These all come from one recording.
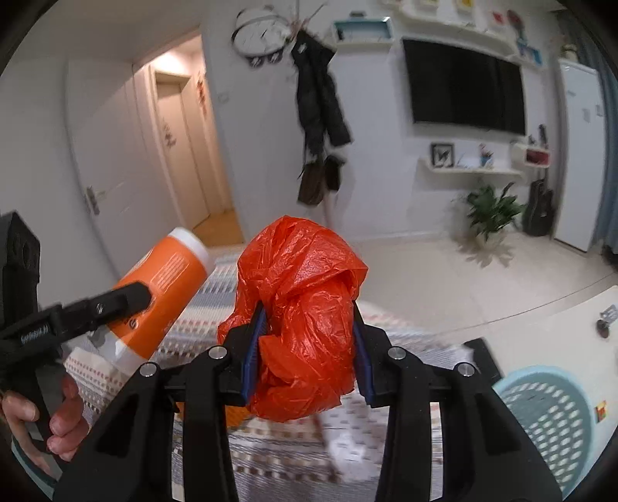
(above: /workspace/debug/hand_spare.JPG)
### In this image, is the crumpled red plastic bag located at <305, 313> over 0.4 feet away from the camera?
no

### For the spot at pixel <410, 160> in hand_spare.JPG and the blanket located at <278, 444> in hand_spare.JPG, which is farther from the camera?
the spot at pixel <410, 160> in hand_spare.JPG

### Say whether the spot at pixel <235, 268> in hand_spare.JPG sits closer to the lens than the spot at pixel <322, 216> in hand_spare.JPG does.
yes

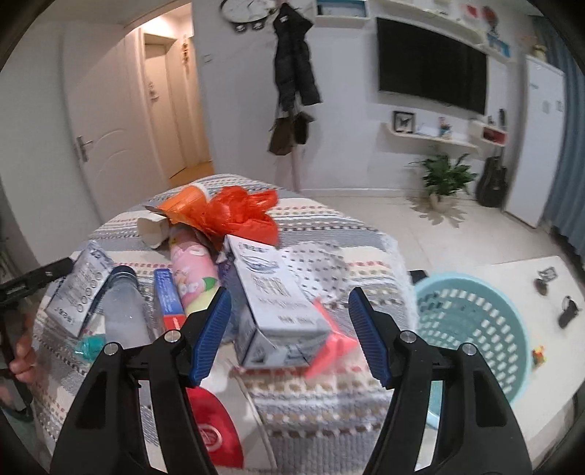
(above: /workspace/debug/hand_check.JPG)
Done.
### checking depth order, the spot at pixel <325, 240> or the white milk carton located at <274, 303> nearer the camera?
the white milk carton located at <274, 303>

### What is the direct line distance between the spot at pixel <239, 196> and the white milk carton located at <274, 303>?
0.5 feet

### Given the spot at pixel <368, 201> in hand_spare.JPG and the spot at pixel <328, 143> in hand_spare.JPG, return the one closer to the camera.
the spot at pixel <328, 143> in hand_spare.JPG

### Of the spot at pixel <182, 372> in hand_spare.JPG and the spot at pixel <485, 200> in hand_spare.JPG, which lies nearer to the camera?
the spot at pixel <182, 372> in hand_spare.JPG

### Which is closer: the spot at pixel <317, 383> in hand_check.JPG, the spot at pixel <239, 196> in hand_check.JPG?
the spot at pixel <317, 383> in hand_check.JPG

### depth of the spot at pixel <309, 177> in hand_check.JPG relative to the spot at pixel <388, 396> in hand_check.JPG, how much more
5.6 feet

